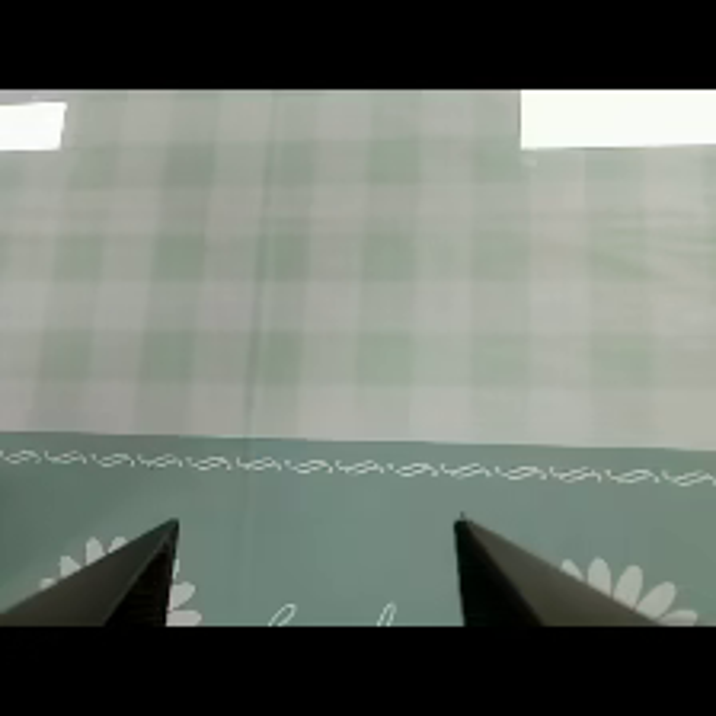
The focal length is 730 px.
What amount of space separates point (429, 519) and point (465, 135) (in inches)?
11.55

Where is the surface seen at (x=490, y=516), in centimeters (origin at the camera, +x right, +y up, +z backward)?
(12.0, -7.9, -48.9)

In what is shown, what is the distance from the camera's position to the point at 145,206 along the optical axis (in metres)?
0.58

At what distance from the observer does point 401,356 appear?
530 mm

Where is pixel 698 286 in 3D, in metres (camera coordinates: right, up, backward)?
(0.269, 0.078, -0.511)

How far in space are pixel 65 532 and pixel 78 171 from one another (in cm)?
29.1

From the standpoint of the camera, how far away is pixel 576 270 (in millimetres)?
524

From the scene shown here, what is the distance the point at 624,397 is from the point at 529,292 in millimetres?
98

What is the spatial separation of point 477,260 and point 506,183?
6.6cm

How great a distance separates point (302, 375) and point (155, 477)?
0.425ft

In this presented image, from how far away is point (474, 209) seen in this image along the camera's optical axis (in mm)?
546

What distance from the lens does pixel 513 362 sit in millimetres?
515

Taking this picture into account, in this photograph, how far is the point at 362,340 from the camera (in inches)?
21.16

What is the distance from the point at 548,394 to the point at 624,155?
19.4cm

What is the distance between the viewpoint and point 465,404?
1.685 feet

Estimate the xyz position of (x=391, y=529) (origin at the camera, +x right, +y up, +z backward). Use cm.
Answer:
(5.5, -8.9, -49.6)

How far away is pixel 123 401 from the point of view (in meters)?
0.54

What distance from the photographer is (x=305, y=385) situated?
21.07 inches
